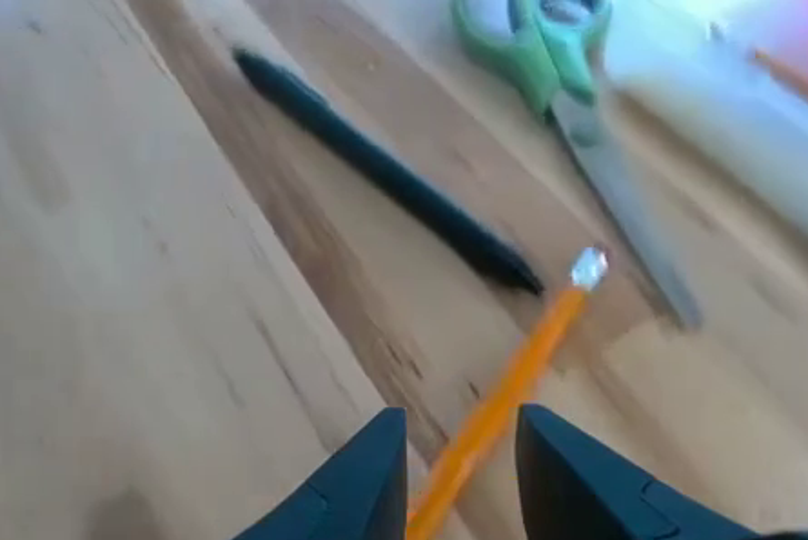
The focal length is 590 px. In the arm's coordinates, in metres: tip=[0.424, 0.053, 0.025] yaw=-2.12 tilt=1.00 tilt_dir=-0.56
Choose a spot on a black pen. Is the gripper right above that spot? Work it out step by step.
Black pen: pixel (487, 253)
Going straight down, the gripper lands at: (448, 487)
Offset right in the image ≈ 0.014 m
Offset up in the image ≈ 0.069 m
Image right, in the arm's axes = (cos(yaw), sin(yaw)) = (cos(-2.12), sin(-2.12)) = (-0.522, -0.853)
Image up, in the arm's axes = (-sin(yaw), cos(yaw)) = (0.853, -0.522)
Move = offset right * image right + offset up * image up = 0.014 * (-0.522, -0.853) + 0.069 * (0.853, -0.522) = (0.052, -0.048) m
Target = tip + move = (0.424, 0.053) + (0.052, -0.048) = (0.476, 0.005) m
Distance to move = sqrt(0.052^2 + (-0.048)^2) = 0.071 m
Lined up (within 0.02 m)? 0.071 >= 0.02, so no
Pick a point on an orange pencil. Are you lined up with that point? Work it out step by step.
Orange pencil: pixel (467, 451)
Going straight down, the gripper lands at: (448, 487)
Offset right in the image ≈ 0.005 m
Offset up in the image ≈ 0.009 m
Image right, in the arm's axes = (cos(yaw), sin(yaw)) = (cos(-2.12), sin(-2.12)) = (-0.522, -0.853)
Image up, in the arm's axes = (-sin(yaw), cos(yaw)) = (0.853, -0.522)
Move = offset right * image right + offset up * image up = 0.005 * (-0.522, -0.853) + 0.009 * (0.853, -0.522) = (0.005, -0.009) m
Target = tip + move = (0.424, 0.053) + (0.005, -0.009) = (0.429, 0.044) m
Distance to move = sqrt(0.005^2 + (-0.009)^2) = 0.010 m
Lined up (within 0.02 m)? 0.010 < 0.02, so yes
